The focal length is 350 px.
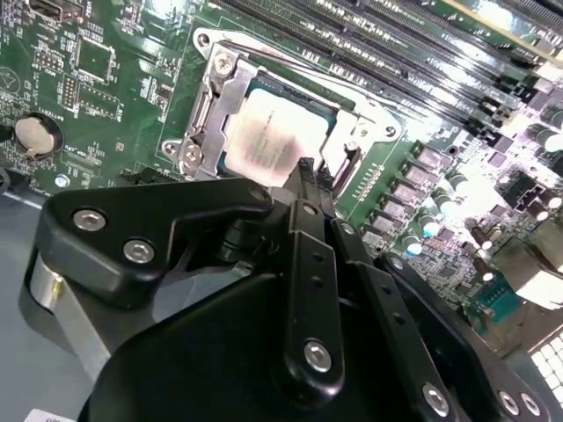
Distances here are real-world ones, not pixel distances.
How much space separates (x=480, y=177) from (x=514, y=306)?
8.1 cm

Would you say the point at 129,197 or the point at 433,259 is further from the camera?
the point at 433,259

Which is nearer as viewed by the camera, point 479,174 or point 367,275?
point 367,275

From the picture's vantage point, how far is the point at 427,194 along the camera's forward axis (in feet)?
0.588

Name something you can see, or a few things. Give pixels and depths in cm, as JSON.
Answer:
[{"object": "cpu cover", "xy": [230, 87], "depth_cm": 15.5}, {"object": "green motherboard", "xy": [106, 87], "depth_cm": 16.7}]

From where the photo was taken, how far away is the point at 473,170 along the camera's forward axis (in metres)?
0.171

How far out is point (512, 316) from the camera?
195 mm

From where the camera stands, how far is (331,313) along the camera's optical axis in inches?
2.91

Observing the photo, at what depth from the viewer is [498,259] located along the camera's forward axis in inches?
7.51

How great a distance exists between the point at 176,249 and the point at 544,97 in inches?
5.81

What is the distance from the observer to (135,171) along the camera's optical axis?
18.9cm

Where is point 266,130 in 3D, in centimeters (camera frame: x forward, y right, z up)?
(16.2, -0.6, 3.6)

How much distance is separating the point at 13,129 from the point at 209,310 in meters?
0.181

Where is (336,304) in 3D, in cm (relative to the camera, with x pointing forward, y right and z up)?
(7.8, 1.3, -2.1)

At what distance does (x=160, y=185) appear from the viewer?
92mm

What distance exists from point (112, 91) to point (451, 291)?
8.56 inches

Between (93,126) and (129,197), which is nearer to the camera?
(129,197)

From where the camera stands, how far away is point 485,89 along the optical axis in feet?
0.488
